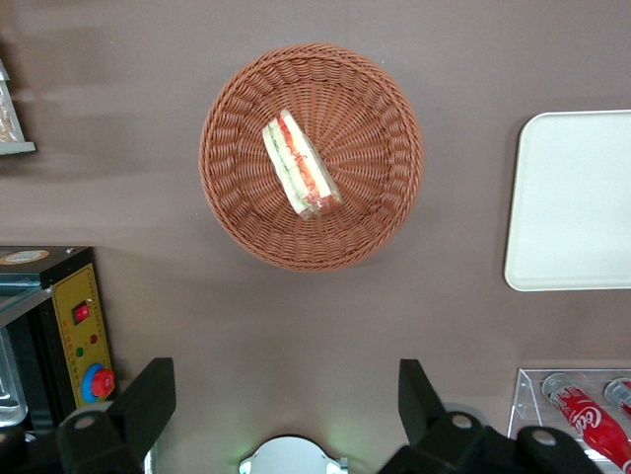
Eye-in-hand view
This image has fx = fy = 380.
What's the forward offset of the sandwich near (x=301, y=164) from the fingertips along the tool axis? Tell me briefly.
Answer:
314 mm ahead.
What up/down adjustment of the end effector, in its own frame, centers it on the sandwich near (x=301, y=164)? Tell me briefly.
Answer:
Just 95 mm up.
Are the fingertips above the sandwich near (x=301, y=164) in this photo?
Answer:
No.
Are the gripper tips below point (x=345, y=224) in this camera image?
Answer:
Yes.
